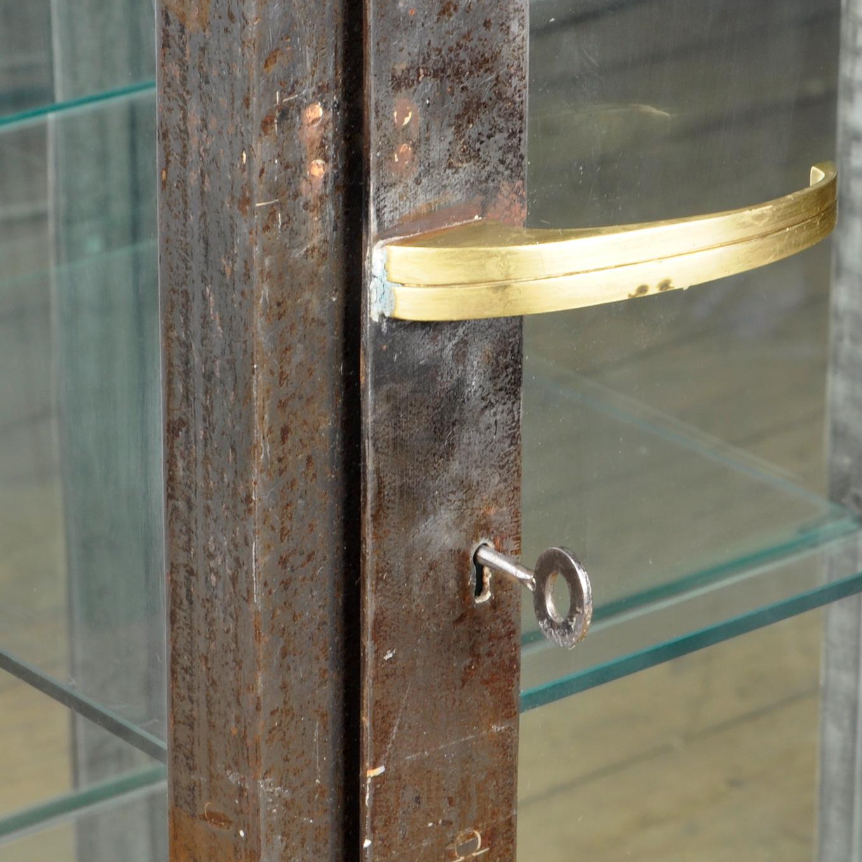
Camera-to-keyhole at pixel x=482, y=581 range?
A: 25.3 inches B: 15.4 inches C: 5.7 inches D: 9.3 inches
A
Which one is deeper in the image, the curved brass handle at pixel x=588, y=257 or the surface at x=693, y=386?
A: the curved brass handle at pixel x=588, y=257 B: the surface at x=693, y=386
B
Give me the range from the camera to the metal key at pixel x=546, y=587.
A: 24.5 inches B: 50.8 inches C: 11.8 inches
A
